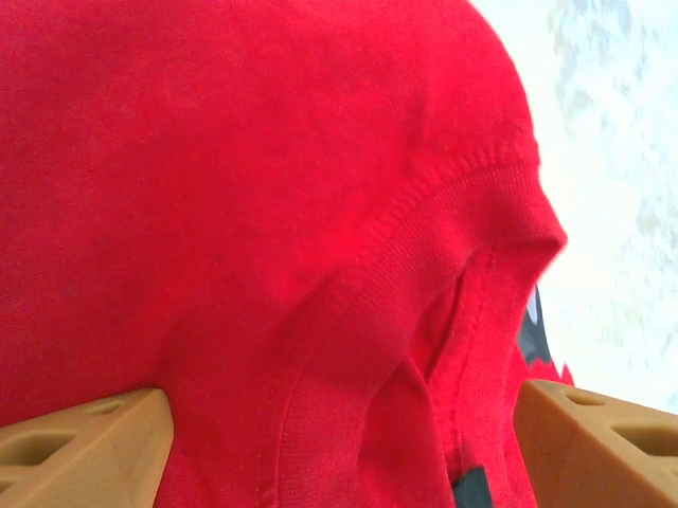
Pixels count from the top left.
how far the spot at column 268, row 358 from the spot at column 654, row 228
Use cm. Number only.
20.0
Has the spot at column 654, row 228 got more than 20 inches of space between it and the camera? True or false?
false
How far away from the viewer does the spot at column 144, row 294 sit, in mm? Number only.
80
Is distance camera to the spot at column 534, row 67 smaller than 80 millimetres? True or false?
false
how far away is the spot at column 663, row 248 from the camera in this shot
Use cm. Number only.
19.8
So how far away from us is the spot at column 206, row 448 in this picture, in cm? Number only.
8.6
